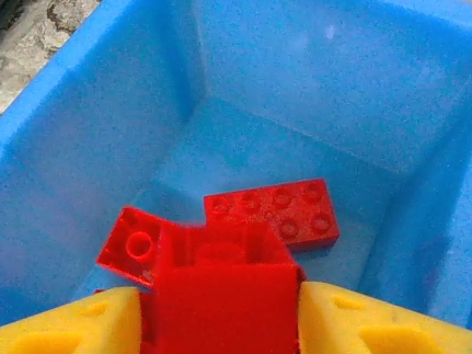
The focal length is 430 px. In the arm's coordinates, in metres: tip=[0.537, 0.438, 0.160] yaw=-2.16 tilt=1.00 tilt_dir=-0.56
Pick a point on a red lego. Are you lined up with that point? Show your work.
Red lego: pixel (226, 280)
Going straight down, the gripper lands at: (220, 306)
Error right in the picture ≈ 0.002 m
Error up in the picture ≈ 0.005 m
Picture right, in the arm's axes = (cos(yaw), sin(yaw)) = (cos(-2.16), sin(-2.16)) = (-0.556, -0.831)
Picture up, in the arm's axes = (-sin(yaw), cos(yaw)) = (0.831, -0.556)
Move = error right * picture right + error up * picture up = 0.002 * (-0.556, -0.831) + 0.005 * (0.831, -0.556) = (0.003, -0.004) m
Target = tip + move = (0.537, 0.438) + (0.003, -0.004) = (0.540, 0.434) m
Distance to move = sqrt(0.003^2 + (-0.004)^2) = 0.005 m
Lined up (within 0.02 m)? 0.005 < 0.02, so yes
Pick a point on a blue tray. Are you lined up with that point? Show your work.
Blue tray: pixel (242, 64)
Going straight down, the gripper lands at: (220, 306)
Error right in the picture ≈ 0.010 m
Error up in the picture ≈ 0.136 m
Picture right, in the arm's axes = (cos(yaw), sin(yaw)) = (cos(-2.16), sin(-2.16)) = (-0.556, -0.831)
Picture up, in the arm's axes = (-sin(yaw), cos(yaw)) = (0.831, -0.556)
Move = error right * picture right + error up * picture up = 0.010 * (-0.556, -0.831) + 0.136 * (0.831, -0.556) = (0.107, -0.084) m
Target = tip + move = (0.537, 0.438) + (0.107, -0.084) = (0.644, 0.354) m
Distance to move = sqrt(0.107^2 + (-0.084)^2) = 0.136 m
Lined up (within 0.02 m)? 0.136 >= 0.02, so no
